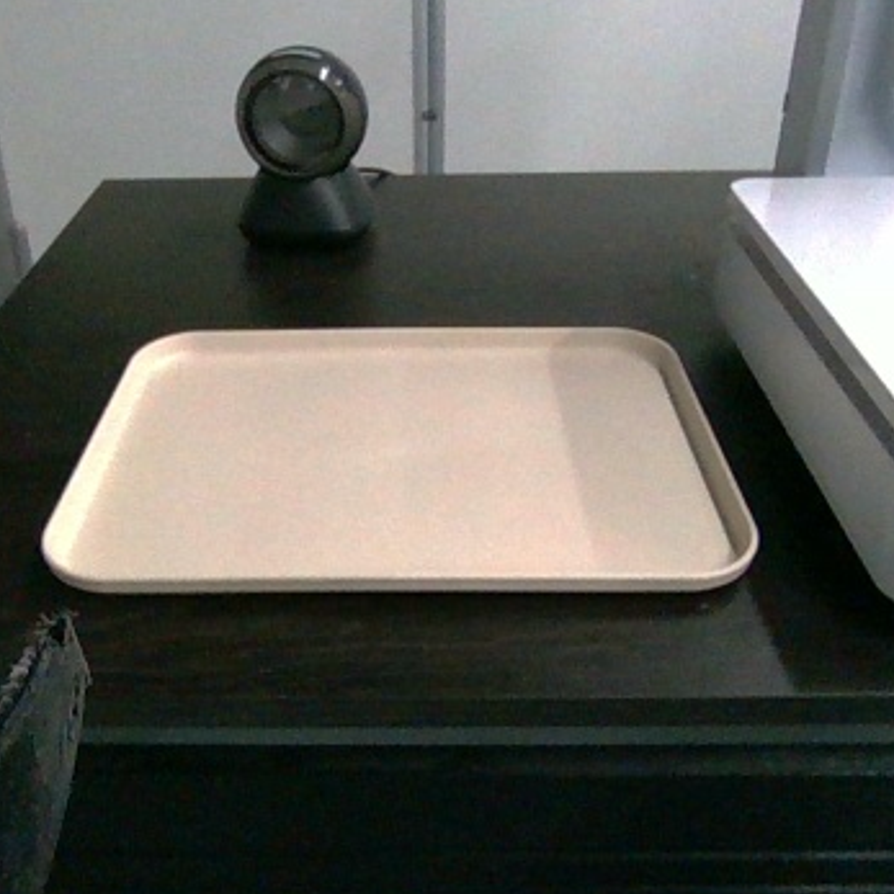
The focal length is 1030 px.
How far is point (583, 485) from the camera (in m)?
0.482
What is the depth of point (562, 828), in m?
0.386
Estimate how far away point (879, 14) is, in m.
0.615
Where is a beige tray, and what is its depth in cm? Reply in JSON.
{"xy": [320, 459], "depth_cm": 50.8}
